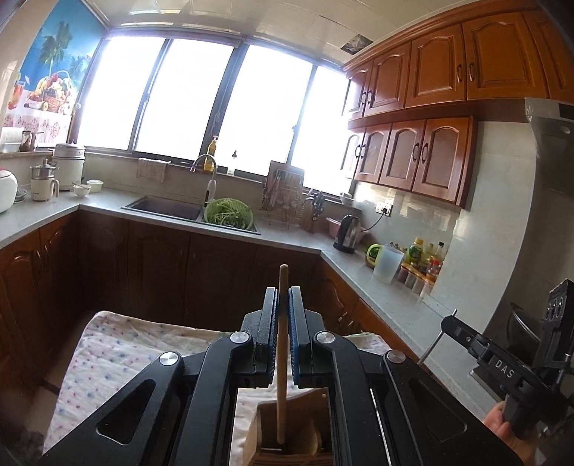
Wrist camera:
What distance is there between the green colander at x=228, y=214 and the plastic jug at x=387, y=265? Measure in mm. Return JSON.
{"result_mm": 954}
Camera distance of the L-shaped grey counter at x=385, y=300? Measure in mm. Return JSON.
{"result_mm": 829}
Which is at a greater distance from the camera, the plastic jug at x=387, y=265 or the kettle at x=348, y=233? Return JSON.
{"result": "kettle"}
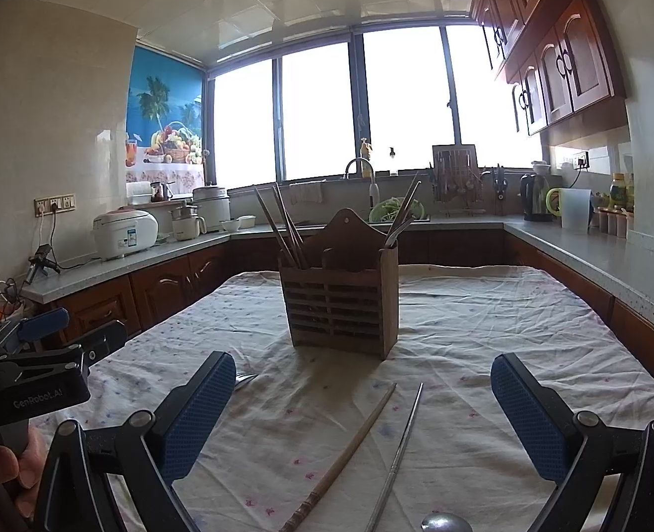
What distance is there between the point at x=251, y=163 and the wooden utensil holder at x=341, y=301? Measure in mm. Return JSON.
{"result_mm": 2276}
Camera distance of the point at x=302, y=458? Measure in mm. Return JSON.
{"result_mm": 222}
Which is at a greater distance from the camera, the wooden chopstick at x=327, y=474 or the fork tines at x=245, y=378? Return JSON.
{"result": "fork tines"}
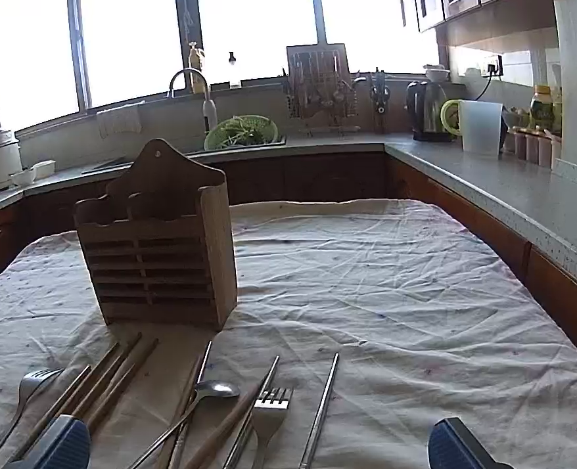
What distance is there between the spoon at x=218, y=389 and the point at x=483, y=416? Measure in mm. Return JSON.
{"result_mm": 198}
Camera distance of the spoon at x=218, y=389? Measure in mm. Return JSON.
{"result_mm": 285}
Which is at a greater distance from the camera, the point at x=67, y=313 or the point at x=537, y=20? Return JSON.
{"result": "point at x=537, y=20"}
